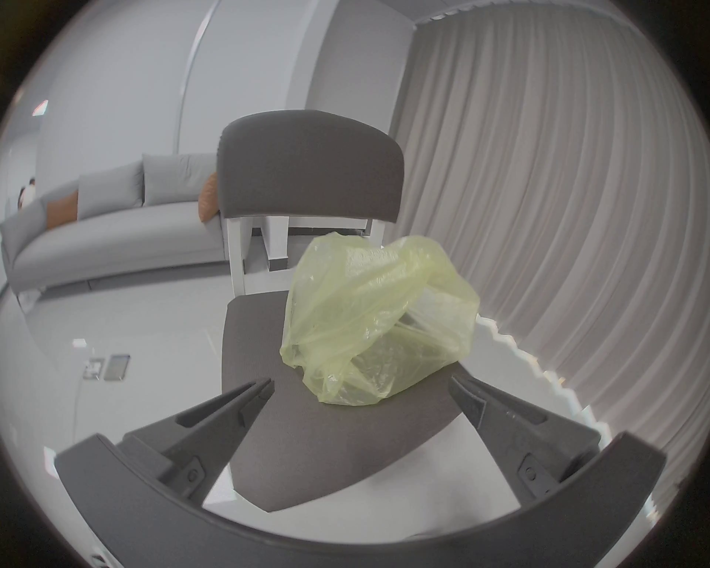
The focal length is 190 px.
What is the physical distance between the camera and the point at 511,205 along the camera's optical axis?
977 mm

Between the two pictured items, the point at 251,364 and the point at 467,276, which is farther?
the point at 467,276

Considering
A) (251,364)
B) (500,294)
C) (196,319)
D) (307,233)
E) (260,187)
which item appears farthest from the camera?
(307,233)

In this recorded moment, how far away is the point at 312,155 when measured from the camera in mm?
294

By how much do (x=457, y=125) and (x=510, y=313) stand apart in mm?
1489

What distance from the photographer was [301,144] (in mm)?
278

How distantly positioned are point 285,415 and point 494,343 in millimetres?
1331

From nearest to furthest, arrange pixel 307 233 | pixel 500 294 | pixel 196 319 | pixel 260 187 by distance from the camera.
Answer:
pixel 260 187 → pixel 196 319 → pixel 500 294 → pixel 307 233

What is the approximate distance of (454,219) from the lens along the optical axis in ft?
4.50

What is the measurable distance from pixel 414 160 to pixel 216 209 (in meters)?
1.67

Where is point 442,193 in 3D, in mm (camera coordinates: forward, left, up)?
(1391, -713, 751)

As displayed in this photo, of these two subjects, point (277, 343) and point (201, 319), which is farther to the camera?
point (201, 319)

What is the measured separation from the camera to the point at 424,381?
26.4 cm

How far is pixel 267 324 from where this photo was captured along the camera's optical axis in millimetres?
308

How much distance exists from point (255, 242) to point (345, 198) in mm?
1534

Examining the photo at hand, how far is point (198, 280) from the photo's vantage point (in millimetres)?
1019

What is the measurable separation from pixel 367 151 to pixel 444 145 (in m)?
1.46

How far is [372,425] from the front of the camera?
199mm

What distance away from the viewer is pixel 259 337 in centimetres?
28.2

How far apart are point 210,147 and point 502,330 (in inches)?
102.71

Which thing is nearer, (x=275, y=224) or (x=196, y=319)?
(x=196, y=319)

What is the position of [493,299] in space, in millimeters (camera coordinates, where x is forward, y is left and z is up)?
(1143, -946, -101)

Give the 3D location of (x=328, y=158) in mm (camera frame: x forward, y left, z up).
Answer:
(308, 49, 231)
